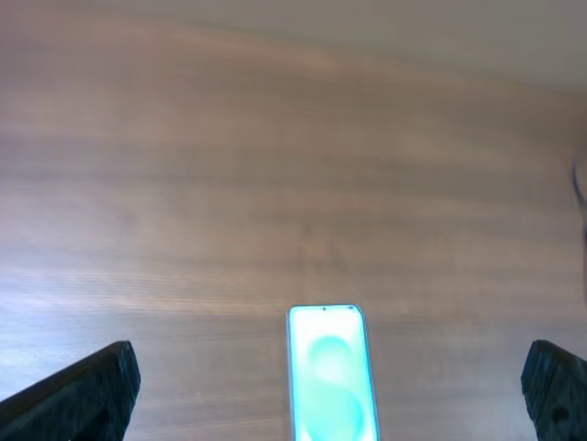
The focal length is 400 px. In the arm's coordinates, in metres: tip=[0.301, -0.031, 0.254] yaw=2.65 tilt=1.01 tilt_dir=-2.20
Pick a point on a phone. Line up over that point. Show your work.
Phone: pixel (330, 380)
Spot straight below the gripper: (256, 428)
Gap right in the image ≈ 0.059 m
Gap up in the image ≈ 0.040 m
Image right, in the arm's axes = (cos(yaw), sin(yaw)) = (cos(2.65), sin(2.65)) = (-0.882, 0.472)
Image up, in the arm's axes = (-sin(yaw), cos(yaw)) = (-0.472, -0.882)
Move = gap right × image right + gap up × image up = 0.059 × (-0.882, 0.472) + 0.040 × (-0.472, -0.882) = (-0.071, -0.007) m
Goal = tip + move = (0.301, -0.031) + (-0.071, -0.007) = (0.230, -0.038) m
Length of the move = √((-0.071)² + (-0.007)²) = 0.071 m
Already lined up (within 0.02 m)? 0.071 ≥ 0.02, so no
